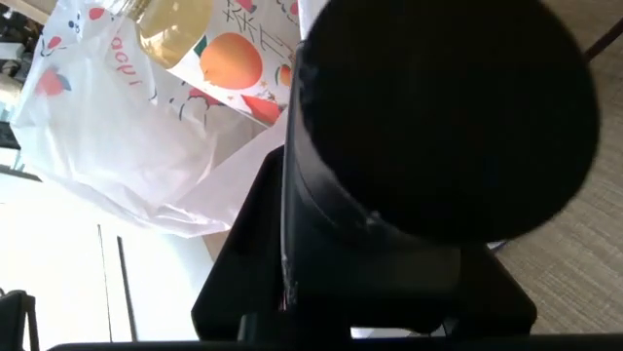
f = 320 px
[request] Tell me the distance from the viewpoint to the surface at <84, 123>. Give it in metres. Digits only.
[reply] 0.276
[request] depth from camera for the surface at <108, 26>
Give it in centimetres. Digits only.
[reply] 25.0
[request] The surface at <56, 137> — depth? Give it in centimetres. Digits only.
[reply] 26.4
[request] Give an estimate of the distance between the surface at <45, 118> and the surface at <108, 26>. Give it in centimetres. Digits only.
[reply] 9.3
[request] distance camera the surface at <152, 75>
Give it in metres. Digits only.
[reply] 0.294
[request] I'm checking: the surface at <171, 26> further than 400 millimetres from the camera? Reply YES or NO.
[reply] NO.
